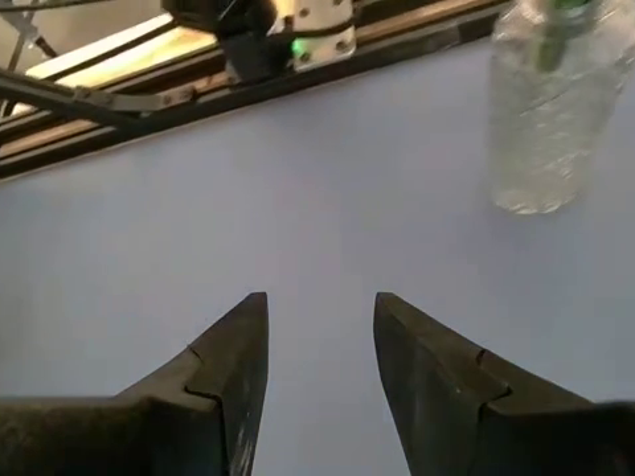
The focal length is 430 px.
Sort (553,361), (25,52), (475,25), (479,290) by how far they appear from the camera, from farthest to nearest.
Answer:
(25,52) → (475,25) → (479,290) → (553,361)

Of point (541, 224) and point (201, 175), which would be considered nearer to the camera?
point (541, 224)

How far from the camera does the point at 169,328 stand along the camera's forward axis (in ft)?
1.011

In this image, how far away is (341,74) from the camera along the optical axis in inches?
13.97

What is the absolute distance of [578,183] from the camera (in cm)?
25.0

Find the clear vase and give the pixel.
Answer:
(553, 107)

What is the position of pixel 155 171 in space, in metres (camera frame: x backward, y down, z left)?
(-0.382, -0.061, 0.149)

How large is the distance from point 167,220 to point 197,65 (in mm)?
158

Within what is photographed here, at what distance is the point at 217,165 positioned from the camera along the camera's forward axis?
0.361m

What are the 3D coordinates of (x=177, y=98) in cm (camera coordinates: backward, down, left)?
(-38.0, -12.7, 12.8)

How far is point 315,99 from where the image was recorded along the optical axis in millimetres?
357

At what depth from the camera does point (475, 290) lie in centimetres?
25.8

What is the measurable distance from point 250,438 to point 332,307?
0.655 ft

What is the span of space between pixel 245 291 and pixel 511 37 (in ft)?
0.705

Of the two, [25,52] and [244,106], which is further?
[25,52]

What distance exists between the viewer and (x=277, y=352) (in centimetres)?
27.7

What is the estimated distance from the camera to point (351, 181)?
314mm

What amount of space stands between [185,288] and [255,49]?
0.197 metres
